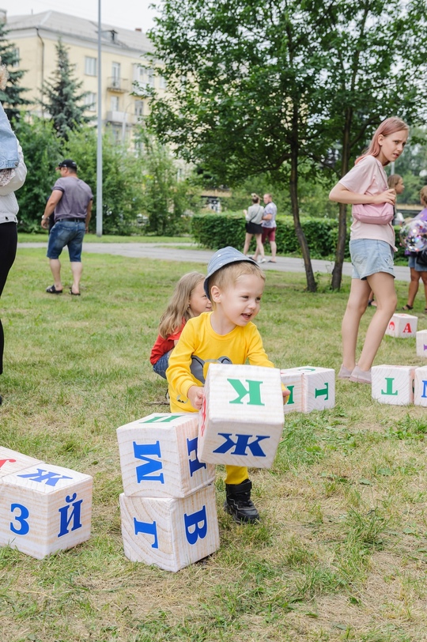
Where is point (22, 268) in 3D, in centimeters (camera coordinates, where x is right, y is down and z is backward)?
(-386, -106, -1419)

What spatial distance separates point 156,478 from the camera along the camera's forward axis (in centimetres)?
259

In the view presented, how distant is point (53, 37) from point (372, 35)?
49391 mm

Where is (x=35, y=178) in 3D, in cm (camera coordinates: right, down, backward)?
(-769, -615, -3025)

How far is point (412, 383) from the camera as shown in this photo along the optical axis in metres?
4.86

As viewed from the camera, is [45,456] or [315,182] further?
[315,182]

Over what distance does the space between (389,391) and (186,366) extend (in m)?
2.32

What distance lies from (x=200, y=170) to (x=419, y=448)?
9.02 metres

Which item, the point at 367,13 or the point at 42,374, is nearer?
the point at 42,374

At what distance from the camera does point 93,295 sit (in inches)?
412

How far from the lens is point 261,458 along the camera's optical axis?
248 cm

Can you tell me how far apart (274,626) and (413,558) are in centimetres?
73

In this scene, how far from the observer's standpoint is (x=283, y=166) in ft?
40.1

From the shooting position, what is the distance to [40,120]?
3164cm

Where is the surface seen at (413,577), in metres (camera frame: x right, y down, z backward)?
(0.71, 0.91, -2.50)

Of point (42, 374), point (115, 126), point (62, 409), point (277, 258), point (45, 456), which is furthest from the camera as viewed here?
point (115, 126)

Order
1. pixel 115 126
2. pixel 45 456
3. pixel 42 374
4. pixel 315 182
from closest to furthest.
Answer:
pixel 45 456
pixel 42 374
pixel 315 182
pixel 115 126

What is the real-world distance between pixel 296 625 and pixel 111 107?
61.6 m

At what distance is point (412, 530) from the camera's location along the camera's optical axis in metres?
2.88

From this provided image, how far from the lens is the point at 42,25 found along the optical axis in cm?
5328

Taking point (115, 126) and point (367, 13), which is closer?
point (367, 13)

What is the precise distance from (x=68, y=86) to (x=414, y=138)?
34.9 metres

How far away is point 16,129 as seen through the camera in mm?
30828
